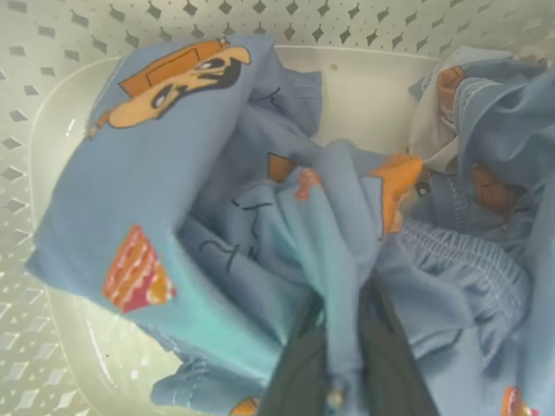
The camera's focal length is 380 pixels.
spatial distance the surface at (343, 80) to the surface at (20, 131): 12 cm
spatial distance the surface at (113, 67) to the surface at (36, 397): 12 cm
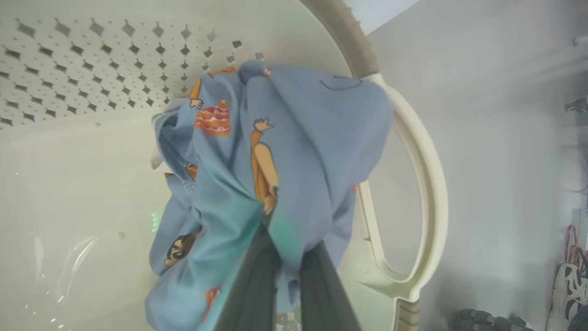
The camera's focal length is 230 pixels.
spatial distance the surface at (396, 79) to the surface at (90, 229): 41 cm
spatial distance the surface at (488, 211) to the surface at (421, 75): 28 cm
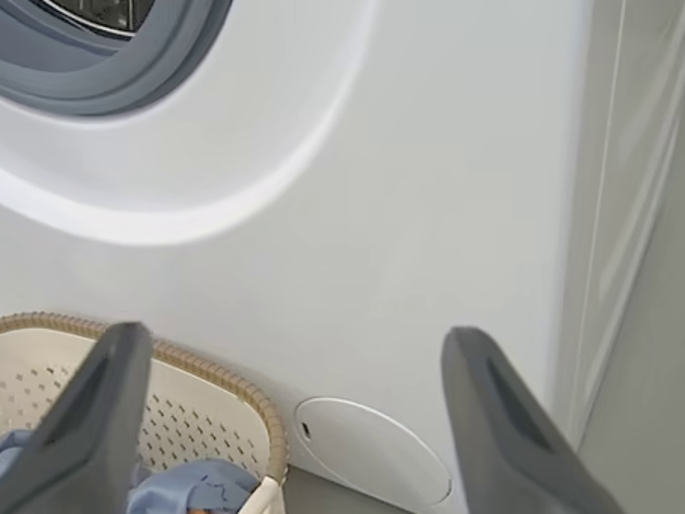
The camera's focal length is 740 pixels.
spatial distance the surface at (389, 266) to the surface at (512, 213): 7 cm
spatial distance the surface at (298, 373) to the surface at (340, 507): 13 cm
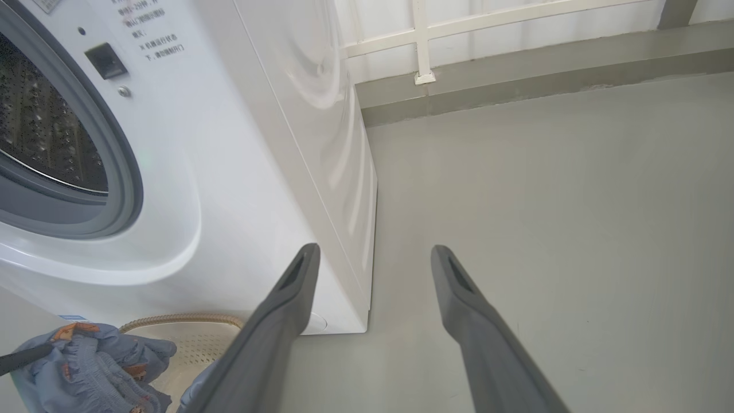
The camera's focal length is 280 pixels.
spatial distance the surface at (376, 146) to the washing machine at (229, 144): 71 cm
spatial distance the surface at (334, 332) to the surface at (593, 30): 127 cm
